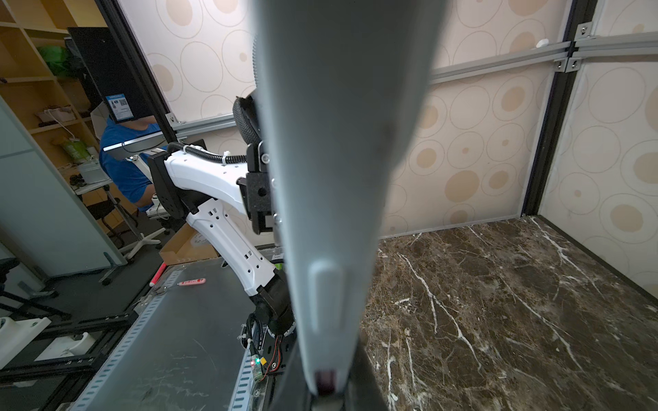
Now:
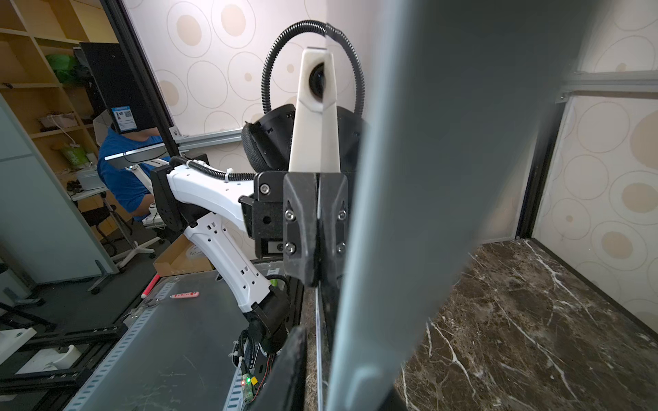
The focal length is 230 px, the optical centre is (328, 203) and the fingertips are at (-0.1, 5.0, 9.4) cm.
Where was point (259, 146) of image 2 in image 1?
[252, 121]
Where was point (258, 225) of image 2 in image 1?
[254, 198]
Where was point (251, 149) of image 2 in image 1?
[243, 123]
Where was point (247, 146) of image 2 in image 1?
[239, 120]
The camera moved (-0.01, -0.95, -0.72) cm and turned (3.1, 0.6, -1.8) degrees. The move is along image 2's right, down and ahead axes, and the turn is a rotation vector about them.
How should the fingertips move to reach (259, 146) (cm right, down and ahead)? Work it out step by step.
Same point in image 1: (252, 121)
Lens distortion: small, but non-square pixels can throw off triangulation
Depth ≈ 22.7 cm
Right of the camera ≈ -6.9 cm
Down from the camera ≈ -5.3 cm
From the fingertips = (right, down, depth) − fingertips = (-6.9, -5.3, 22.7) − (-0.1, 5.0, 9.4) = (-6.8, -10.3, 13.3) cm
Between the fingers? no
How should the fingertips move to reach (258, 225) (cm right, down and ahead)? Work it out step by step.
Same point in image 1: (254, 198)
Lens distortion: small, but non-square pixels can throw off triangulation
Depth ≈ 17.5 cm
Right of the camera = (x − centre x) × depth / focal length = (258 − 328) × 17.5 / 230 = -5.3 cm
Down from the camera = (y − centre y) × depth / focal length = (225 − 203) × 17.5 / 230 = 1.7 cm
From the fingertips = (right, down, depth) − fingertips = (-5.3, 1.7, 17.5) − (-0.1, 5.0, 9.4) = (-5.2, -3.3, 8.1) cm
Between the fingers? no
